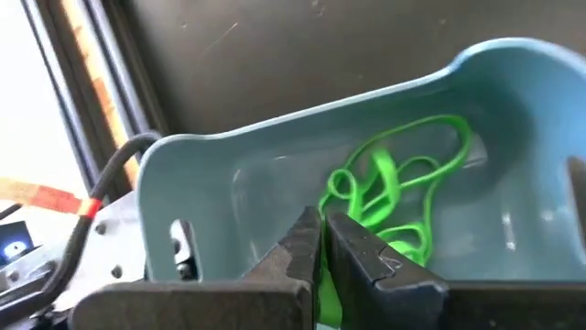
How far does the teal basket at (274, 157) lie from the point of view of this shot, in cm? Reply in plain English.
The camera sees the teal basket at (274, 157) at a depth of 15.9 cm.
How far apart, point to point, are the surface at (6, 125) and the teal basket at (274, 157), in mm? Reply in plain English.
The straight-line distance between the surface at (6, 125) and the teal basket at (274, 157) is 250 mm.
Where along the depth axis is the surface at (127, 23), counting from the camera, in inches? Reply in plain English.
The distance between the lens and the surface at (127, 23) is 7.8 in.
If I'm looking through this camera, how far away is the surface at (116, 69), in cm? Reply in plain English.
The estimated depth of the surface at (116, 69) from the camera is 18.4 cm.
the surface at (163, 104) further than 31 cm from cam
No
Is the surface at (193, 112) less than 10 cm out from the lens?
No
